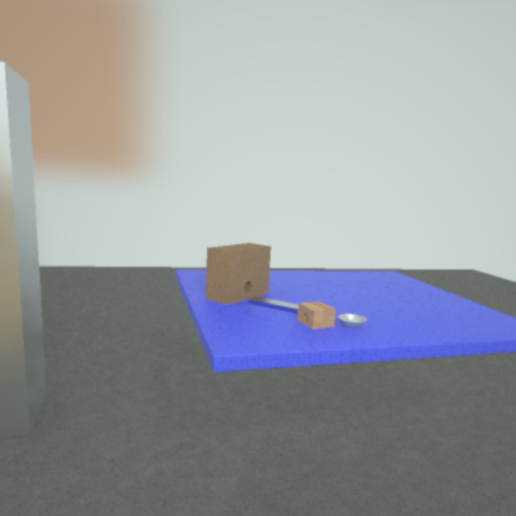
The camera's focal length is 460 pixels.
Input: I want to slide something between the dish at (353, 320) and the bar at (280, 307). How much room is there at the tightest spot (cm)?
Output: 7.2
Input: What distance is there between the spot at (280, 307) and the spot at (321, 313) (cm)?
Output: 15.1
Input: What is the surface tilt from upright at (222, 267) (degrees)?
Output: 0
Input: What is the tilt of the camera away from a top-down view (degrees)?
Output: 80
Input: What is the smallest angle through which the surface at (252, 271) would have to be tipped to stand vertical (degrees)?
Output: 0
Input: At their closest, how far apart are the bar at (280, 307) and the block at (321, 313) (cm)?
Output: 1.8
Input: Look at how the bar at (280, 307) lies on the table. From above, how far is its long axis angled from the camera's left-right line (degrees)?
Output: 30
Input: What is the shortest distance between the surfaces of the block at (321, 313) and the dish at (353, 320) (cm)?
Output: 1.2
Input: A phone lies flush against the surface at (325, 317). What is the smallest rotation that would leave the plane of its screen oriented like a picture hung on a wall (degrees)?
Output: 1
